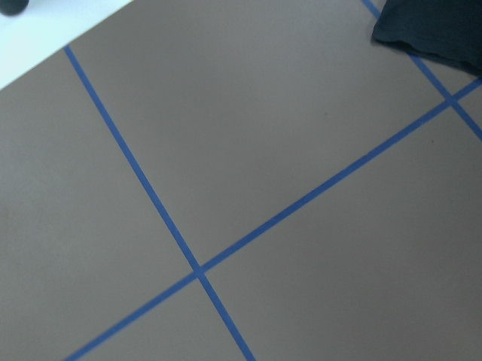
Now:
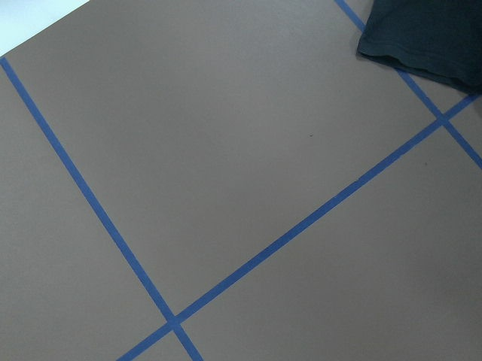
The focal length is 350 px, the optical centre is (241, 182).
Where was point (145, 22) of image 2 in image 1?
[183, 15]
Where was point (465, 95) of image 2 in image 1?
[474, 78]
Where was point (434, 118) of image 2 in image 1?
[443, 99]
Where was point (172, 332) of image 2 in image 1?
[197, 279]
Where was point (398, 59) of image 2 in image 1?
[410, 45]
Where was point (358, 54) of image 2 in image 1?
[372, 40]
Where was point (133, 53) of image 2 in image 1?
[172, 42]
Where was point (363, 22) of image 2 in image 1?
[378, 11]
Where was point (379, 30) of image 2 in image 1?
[394, 18]
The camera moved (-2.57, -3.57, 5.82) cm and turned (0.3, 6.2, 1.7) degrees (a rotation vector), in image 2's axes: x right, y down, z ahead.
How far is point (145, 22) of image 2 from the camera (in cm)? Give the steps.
Match in image 1: (183, 15)
Lens distortion: small
Without the rotation = (183, 15) rotated by (-0.3, -6.2, -1.7) degrees = (138, 15)
Parallax in x = 138 - 145 = -7 px, too small to triangulate
Depth ~ 45.8 cm
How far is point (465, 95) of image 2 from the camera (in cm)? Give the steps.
Match in image 1: (474, 78)
Lens distortion: small
Without the rotation = (474, 78) rotated by (-0.3, -6.2, -1.7) degrees = (420, 80)
Parallax in x = 420 - 465 = -45 px
Pixels from centre = 420 - 241 = 179 px
Depth = (focal length * move right - pixels from centre * move ahead) / parallax = (350 * (-2.57) - 179 * 5.82) / (-45) = (-899.5 - 1041.78) / (-45) = -1941.28 / (-45) = 43.1 cm
